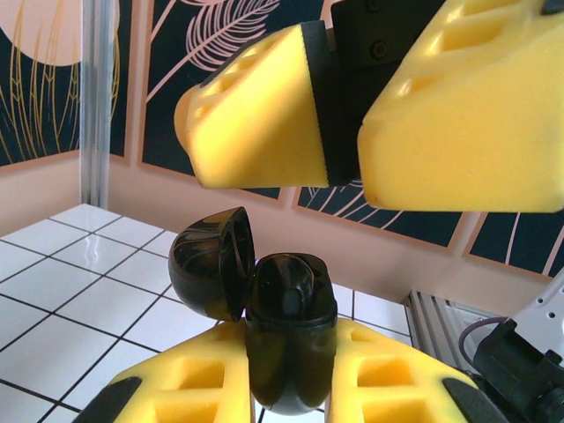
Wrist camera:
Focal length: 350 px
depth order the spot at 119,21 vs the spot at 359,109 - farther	the spot at 119,21
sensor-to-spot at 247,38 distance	0.63 m
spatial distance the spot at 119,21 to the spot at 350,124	0.70 m
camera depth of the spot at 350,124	0.14 m
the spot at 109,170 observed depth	0.77 m
